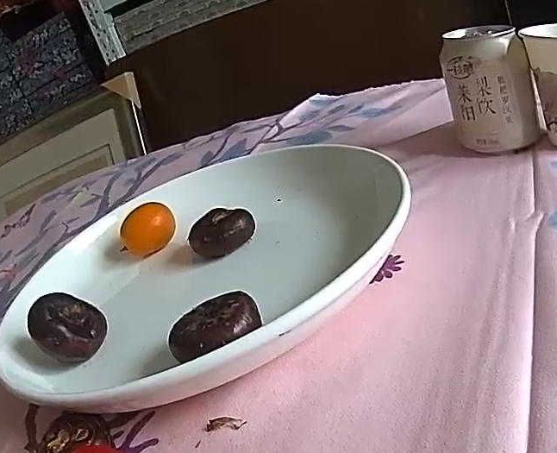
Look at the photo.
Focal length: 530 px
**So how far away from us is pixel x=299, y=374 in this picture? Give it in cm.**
21.9 cm or so.

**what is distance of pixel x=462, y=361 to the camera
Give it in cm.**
It's 19.2 cm away.

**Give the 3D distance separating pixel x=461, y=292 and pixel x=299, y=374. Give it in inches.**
Approximately 3.3 in.

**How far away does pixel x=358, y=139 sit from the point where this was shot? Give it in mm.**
Its depth is about 466 mm.

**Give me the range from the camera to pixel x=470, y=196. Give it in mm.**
314 mm from the camera.

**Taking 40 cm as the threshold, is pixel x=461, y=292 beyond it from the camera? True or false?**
False

